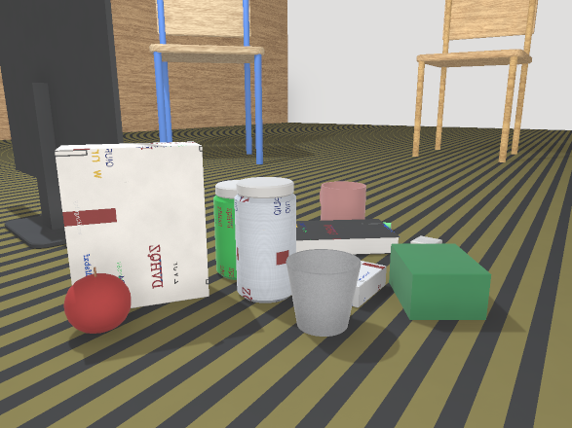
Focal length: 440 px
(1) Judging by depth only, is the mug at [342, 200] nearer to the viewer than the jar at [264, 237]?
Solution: No.
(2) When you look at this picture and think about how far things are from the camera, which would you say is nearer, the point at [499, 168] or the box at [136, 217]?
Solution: The box at [136, 217].
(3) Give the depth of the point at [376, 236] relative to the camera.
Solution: 73.5 centimetres.
